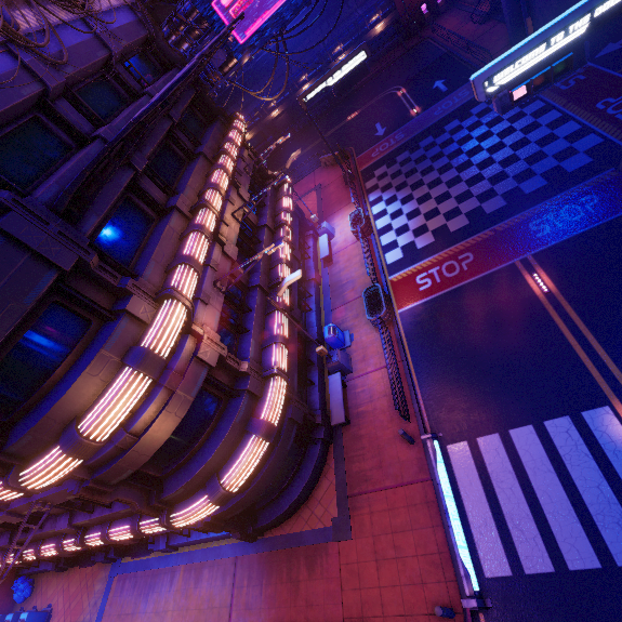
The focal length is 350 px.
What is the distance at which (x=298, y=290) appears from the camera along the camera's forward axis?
66.9 ft

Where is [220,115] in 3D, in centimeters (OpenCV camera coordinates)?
(-520, -1113, 1980)

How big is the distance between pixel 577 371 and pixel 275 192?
18.4 m

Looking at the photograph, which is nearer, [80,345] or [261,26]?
[80,345]

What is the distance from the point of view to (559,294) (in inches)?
524

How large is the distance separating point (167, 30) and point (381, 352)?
940 inches

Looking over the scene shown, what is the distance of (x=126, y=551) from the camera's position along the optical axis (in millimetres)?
17982

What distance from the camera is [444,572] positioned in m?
10.1

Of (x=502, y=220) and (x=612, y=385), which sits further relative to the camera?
(x=502, y=220)

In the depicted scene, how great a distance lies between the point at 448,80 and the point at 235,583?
36.5 metres

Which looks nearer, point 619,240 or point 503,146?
point 619,240

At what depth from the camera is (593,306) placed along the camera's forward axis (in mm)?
12393

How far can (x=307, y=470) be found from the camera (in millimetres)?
13970

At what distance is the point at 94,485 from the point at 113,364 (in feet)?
13.1

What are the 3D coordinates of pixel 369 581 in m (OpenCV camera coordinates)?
(1.88, 8.75, 11.07)

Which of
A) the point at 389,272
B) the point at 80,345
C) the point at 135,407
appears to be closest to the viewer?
the point at 80,345

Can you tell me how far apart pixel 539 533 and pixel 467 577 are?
7.64 feet

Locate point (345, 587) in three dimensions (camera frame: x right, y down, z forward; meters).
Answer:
(1.14, 9.20, 11.34)

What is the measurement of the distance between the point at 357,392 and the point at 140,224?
36.5 ft

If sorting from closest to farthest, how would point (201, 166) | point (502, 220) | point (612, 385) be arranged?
point (612, 385) → point (201, 166) → point (502, 220)

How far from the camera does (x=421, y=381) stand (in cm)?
1445

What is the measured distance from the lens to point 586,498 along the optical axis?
376 inches

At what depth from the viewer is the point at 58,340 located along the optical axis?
835 cm
